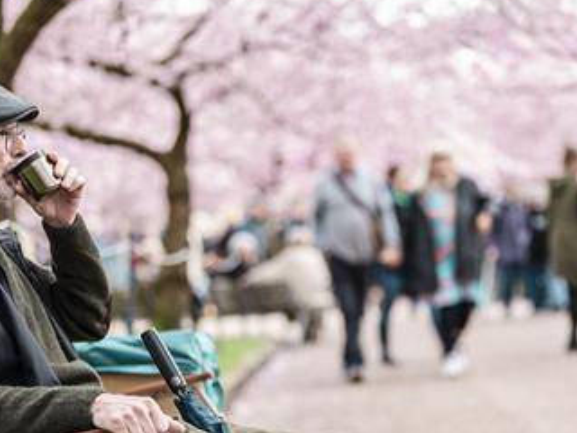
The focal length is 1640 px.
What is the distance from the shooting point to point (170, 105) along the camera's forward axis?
27581 mm

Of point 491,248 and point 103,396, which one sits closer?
point 103,396

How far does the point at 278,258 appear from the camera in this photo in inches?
901

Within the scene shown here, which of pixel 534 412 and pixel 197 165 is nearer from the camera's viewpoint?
pixel 534 412

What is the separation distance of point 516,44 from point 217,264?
6016 millimetres

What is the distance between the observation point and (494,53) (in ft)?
73.5

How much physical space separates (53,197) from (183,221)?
1508 cm

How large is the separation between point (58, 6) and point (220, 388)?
519 centimetres

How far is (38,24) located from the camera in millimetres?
10589

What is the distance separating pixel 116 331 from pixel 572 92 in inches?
375

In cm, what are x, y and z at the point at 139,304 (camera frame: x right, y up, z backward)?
(-291, -171, -3205)

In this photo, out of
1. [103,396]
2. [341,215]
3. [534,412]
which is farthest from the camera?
[341,215]

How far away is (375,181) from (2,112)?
10.9 m

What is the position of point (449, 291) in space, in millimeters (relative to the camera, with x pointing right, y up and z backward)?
(1517, -703, -15331)

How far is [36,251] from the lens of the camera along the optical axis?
2081 centimetres

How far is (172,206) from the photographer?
20.0 metres

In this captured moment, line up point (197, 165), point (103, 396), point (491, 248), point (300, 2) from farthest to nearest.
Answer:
point (197, 165), point (491, 248), point (300, 2), point (103, 396)

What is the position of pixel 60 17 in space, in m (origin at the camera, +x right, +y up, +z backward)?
(-2.48, 2.17, -18.00)

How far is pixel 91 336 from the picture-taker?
516 cm

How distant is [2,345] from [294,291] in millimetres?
17922

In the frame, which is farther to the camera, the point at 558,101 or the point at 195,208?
the point at 195,208

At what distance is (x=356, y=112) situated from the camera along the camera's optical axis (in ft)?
89.8

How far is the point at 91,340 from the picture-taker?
17.1 ft
